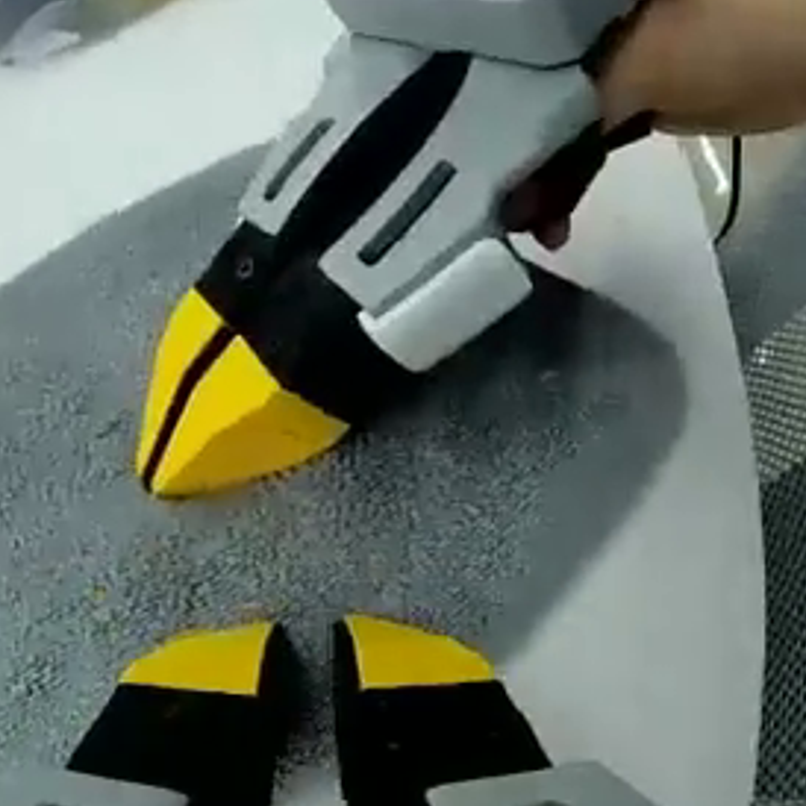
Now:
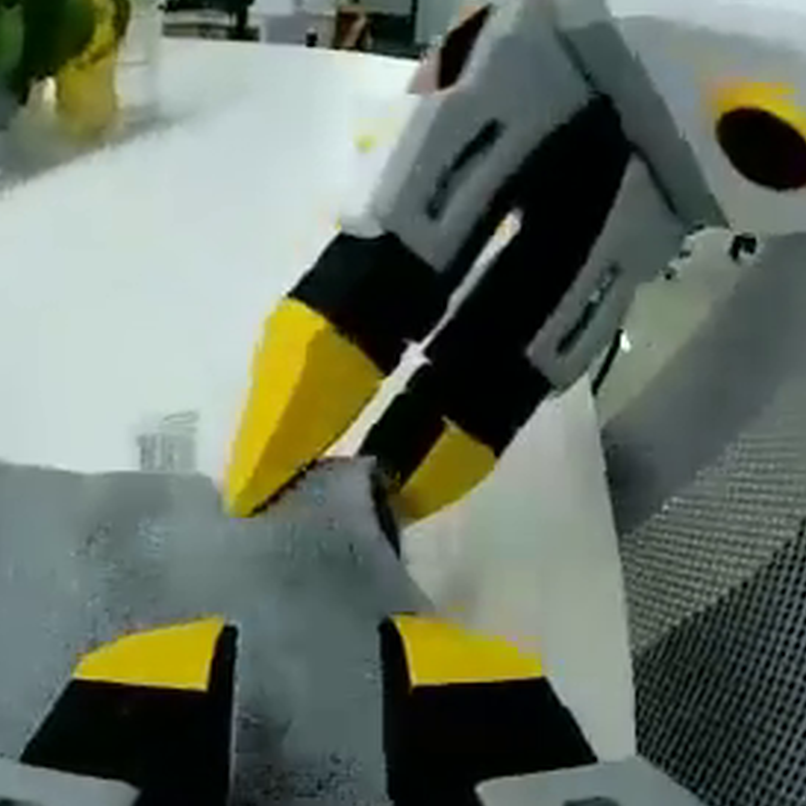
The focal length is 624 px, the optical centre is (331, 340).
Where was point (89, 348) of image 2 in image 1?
[197, 177]
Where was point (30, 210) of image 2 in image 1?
[115, 65]
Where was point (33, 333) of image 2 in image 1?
[137, 172]
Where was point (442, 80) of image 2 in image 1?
moved
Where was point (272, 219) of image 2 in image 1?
hidden
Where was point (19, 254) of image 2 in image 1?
[110, 105]
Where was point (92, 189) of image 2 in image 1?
[175, 38]
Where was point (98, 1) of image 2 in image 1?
out of view
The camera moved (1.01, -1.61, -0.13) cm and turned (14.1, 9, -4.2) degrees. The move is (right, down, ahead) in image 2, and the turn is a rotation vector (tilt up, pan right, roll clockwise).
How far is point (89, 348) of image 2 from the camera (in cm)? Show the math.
Same point in image 1: (197, 177)
Lens distortion: too large to triangulate
Depth by eye: about 26.8 cm
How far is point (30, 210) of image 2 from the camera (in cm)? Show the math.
Same point in image 1: (115, 65)
Lens distortion: too large to triangulate
Depth by eye: about 40.5 cm
